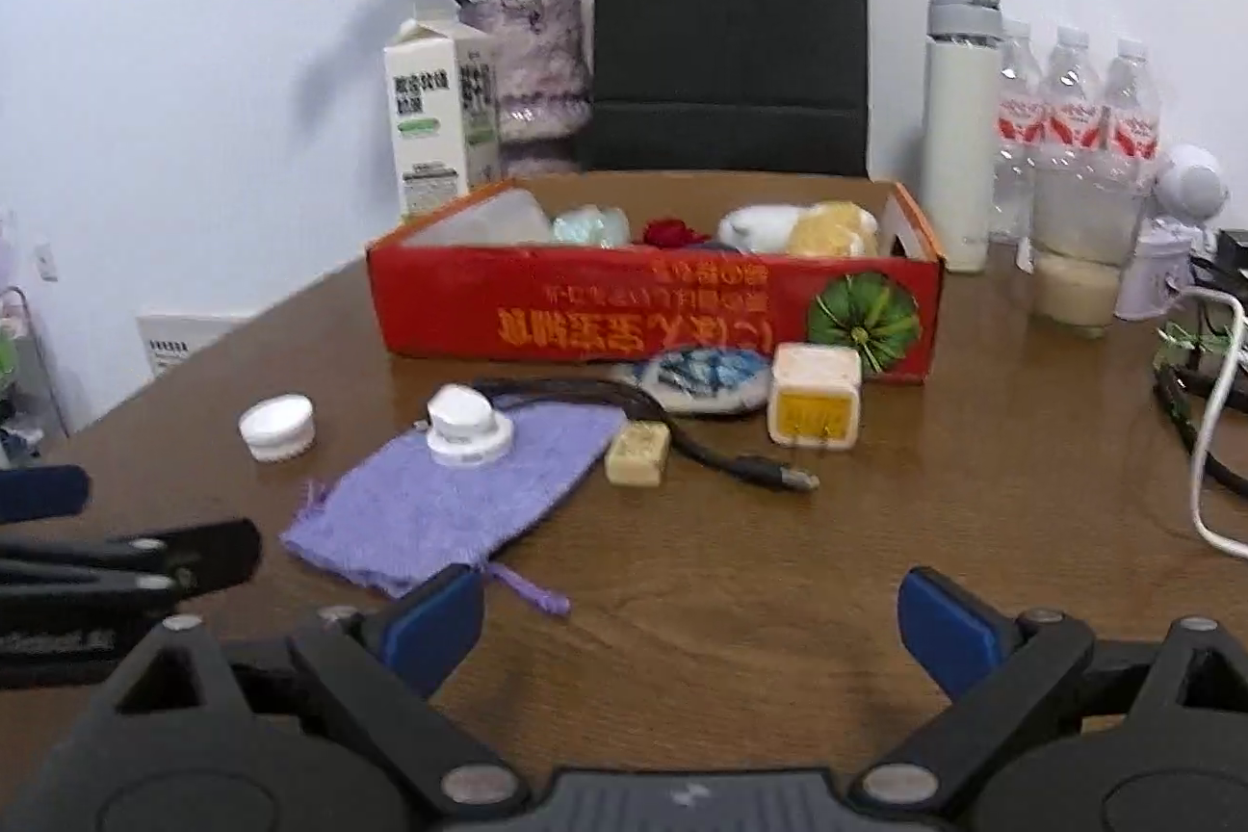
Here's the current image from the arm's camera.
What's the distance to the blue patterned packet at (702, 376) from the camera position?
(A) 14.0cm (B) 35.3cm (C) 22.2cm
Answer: (B) 35.3cm
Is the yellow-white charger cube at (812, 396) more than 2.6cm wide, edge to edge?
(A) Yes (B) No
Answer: (A) Yes
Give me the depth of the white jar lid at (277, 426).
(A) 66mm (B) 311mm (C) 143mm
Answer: (B) 311mm
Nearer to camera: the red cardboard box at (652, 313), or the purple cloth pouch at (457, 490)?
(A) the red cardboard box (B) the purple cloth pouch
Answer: (B) the purple cloth pouch
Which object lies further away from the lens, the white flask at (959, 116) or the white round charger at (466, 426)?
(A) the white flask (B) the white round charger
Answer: (A) the white flask
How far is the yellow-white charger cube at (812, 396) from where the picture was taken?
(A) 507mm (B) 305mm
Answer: (B) 305mm
